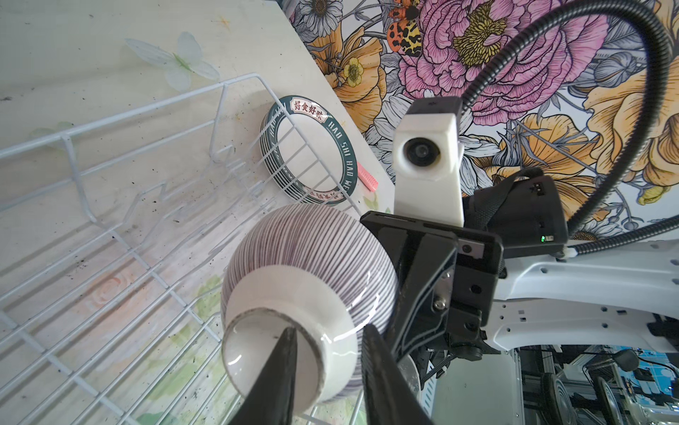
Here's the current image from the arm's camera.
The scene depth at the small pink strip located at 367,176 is 0.568 m.
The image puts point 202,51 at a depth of 0.394 m.
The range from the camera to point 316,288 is 0.108 m.
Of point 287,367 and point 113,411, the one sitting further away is point 113,411.
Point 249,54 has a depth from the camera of 0.464 m.
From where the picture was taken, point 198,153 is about 0.335 m away.
